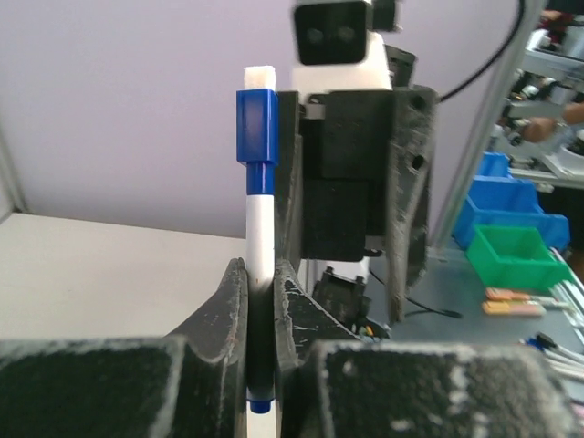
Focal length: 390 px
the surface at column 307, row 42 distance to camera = 22.4 centimeters
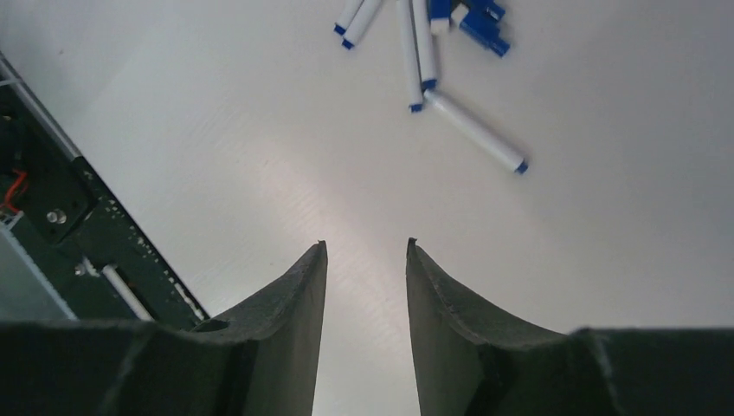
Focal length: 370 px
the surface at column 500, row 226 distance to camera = 25.3 centimeters
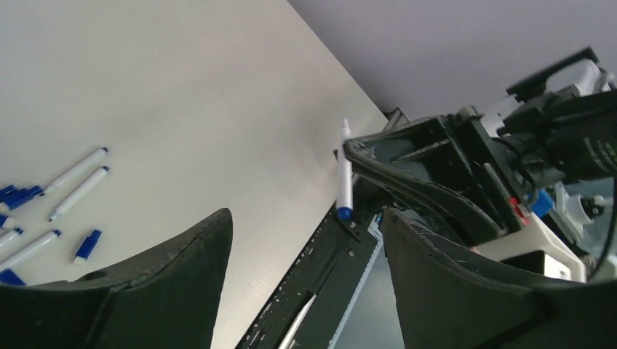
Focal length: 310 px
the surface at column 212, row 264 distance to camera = 11.5 centimeters
